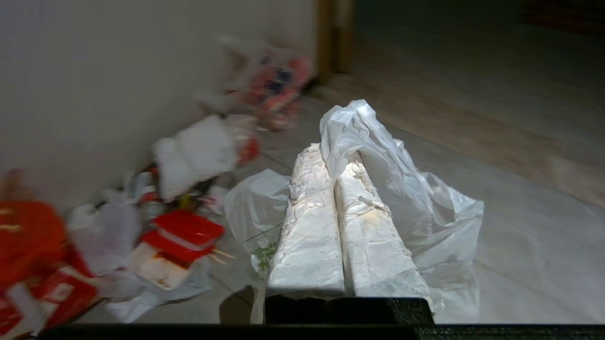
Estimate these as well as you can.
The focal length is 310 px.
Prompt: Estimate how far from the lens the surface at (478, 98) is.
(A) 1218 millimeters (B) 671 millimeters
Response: A

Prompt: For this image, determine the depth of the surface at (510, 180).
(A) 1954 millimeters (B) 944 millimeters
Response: B

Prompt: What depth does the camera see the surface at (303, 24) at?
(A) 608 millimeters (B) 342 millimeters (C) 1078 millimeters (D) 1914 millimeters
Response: C

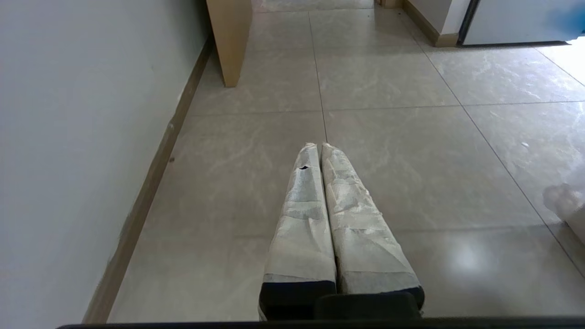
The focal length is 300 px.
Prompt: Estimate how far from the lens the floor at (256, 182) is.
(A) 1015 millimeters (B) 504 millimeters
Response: A

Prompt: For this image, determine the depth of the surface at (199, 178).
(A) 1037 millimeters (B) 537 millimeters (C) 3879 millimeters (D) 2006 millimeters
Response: A

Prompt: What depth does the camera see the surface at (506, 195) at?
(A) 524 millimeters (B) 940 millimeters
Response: B

